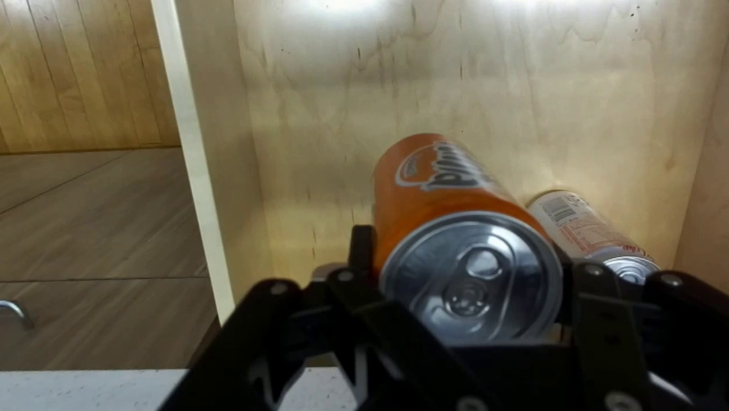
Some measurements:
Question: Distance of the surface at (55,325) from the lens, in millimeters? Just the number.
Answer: 372

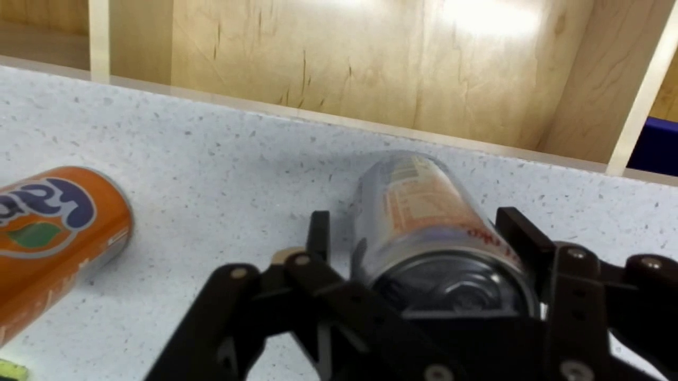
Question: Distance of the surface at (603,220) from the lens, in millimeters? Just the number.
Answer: 210

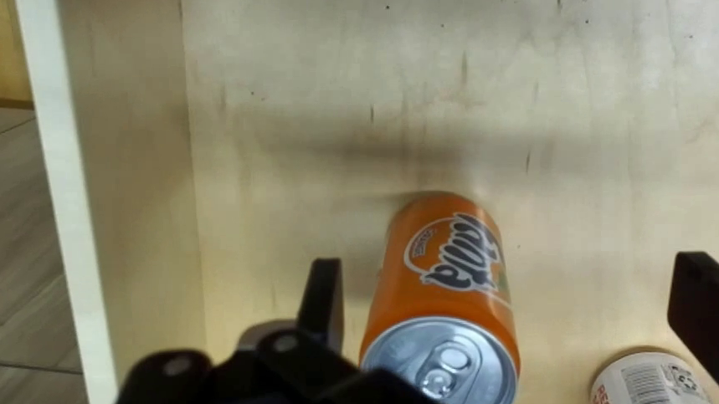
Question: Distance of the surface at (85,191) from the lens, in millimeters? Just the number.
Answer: 214

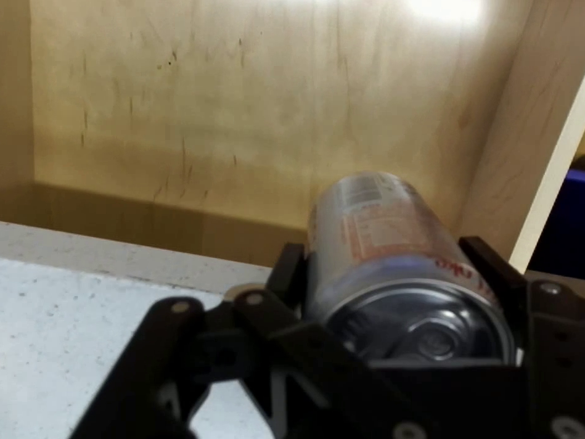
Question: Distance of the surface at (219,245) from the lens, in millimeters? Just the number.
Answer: 380

